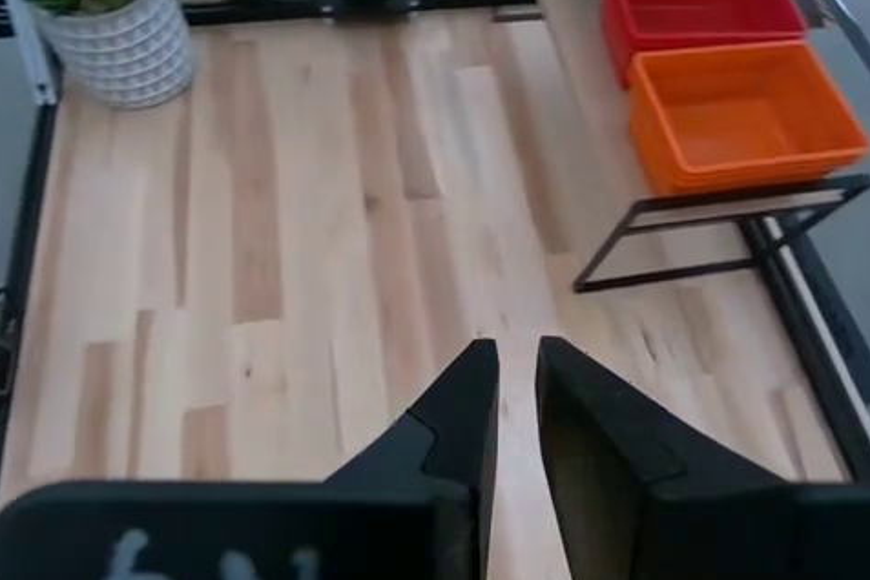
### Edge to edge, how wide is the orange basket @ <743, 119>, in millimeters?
159 millimeters, roughly.

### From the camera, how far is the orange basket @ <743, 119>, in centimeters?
That's 50.2 centimeters.

